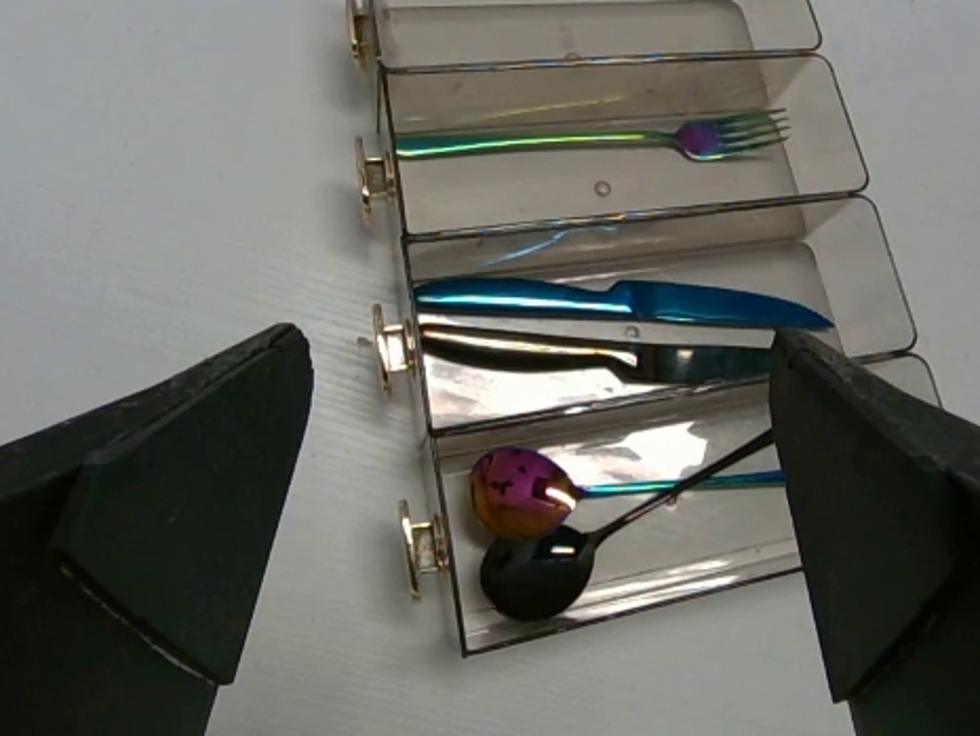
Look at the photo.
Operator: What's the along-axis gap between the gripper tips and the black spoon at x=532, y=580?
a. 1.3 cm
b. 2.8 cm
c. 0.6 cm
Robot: b
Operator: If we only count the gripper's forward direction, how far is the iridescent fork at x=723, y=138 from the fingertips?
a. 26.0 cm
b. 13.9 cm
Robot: a
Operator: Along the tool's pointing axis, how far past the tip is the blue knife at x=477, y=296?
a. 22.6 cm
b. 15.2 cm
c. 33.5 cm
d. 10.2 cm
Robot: b
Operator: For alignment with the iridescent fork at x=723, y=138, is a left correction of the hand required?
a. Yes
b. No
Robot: b
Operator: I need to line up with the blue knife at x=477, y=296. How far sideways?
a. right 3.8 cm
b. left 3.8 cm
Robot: b
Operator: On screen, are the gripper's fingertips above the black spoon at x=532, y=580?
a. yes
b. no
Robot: a
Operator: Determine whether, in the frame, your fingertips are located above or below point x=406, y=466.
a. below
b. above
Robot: b
